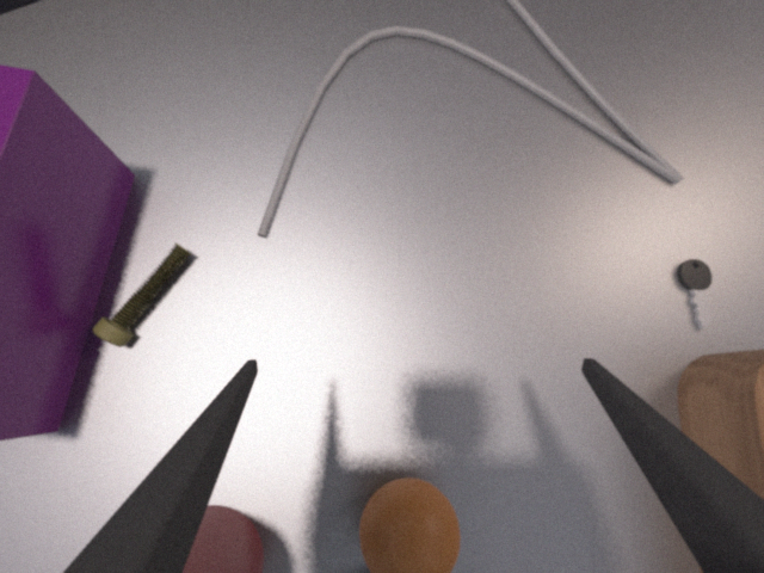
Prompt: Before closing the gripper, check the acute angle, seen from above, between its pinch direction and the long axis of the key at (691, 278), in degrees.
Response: Approximately 82 deg.

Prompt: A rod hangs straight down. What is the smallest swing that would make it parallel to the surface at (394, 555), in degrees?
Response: Approximately 65 deg.

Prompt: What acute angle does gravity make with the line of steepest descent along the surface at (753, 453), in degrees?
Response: Approximately 0 deg.

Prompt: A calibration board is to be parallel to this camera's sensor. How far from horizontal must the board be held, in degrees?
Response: Approximately 14 deg.

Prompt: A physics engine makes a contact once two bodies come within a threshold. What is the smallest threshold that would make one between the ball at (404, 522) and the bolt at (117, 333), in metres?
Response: Approximately 0.13 metres.

